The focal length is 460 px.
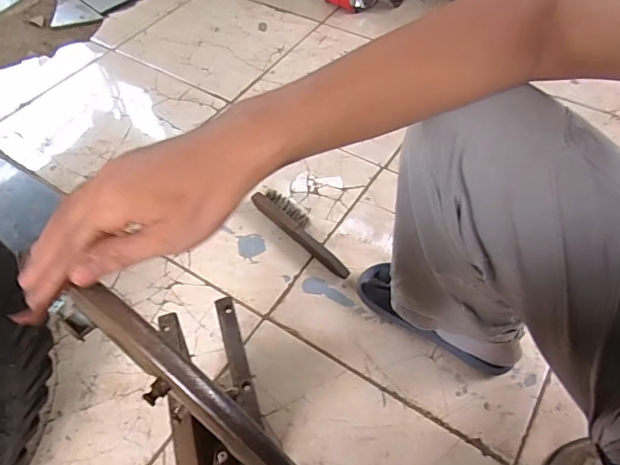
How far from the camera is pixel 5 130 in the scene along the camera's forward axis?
1.027 m

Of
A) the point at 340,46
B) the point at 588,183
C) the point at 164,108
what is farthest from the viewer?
the point at 340,46

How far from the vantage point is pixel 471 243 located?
38.4 centimetres

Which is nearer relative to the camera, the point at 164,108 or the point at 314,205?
the point at 314,205

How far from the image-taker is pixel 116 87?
3.659ft

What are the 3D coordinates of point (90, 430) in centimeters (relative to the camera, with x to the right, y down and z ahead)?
(-31.4, 28.3, 65.5)

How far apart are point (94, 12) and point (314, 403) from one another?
4.102 ft

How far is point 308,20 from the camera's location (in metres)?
1.308

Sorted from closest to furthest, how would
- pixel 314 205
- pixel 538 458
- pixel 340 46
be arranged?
pixel 538 458 → pixel 314 205 → pixel 340 46

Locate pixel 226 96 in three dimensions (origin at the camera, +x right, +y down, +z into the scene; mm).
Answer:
(-203, -330, 1122)

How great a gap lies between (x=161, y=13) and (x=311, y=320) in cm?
104.9

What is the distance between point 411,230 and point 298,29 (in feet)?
3.234

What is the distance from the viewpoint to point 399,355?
2.313 ft

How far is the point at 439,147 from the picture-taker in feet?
1.148

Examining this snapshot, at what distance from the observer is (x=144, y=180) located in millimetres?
257

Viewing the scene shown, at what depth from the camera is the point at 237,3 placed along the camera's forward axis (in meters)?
1.363

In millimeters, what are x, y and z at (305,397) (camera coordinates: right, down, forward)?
(-6, 240, 670)

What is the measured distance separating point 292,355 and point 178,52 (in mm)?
905

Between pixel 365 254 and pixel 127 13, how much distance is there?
3.410 ft

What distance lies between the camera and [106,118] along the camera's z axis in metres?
1.034

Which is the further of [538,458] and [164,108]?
[164,108]

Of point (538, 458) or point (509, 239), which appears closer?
point (509, 239)

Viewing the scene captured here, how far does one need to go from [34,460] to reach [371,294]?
537 millimetres
